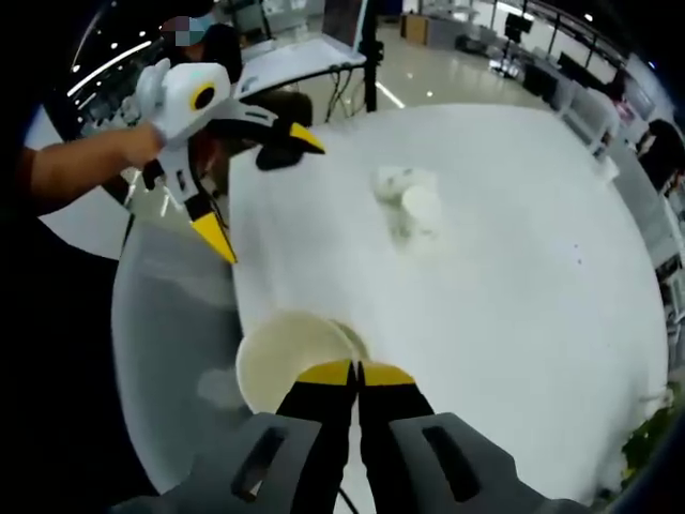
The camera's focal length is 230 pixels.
- What's the camera depth reading for point (x=402, y=347)?
A. 260 mm
B. 137 mm
C. 72 mm
- A
- Is point (x=270, y=82) in excess of 480 mm from the lens?
A. Yes
B. No
- B
- I'm trying to tell which is farther from the camera, point (x=491, y=324) or point (x=414, y=160).
A. point (x=414, y=160)
B. point (x=491, y=324)
- A
